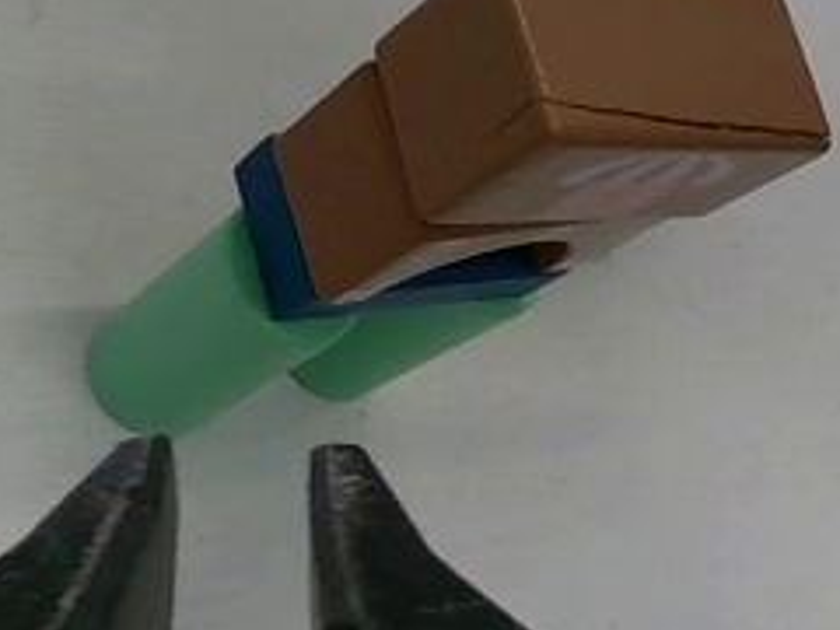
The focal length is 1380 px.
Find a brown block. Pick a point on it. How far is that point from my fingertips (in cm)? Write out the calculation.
Where the fingertips would meet: pixel (238, 473), depth: about 14.9 cm
Brown block: pixel (561, 85), depth: about 18.0 cm
Forward = object depth - fingertip depth = 18.0 - 14.9 = 3.1 cm
Right of the fingertips: about 4.1 cm
Down from the fingertips: about -4.7 cm
Total distance = sqrt(forward^2 + right^2 + down^2) = sqrt(3.1^2 + 4.1^2 + (-4.7)^2) = 7.0 cm
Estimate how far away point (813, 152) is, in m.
0.206
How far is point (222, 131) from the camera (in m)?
0.322
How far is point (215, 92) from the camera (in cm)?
32.5
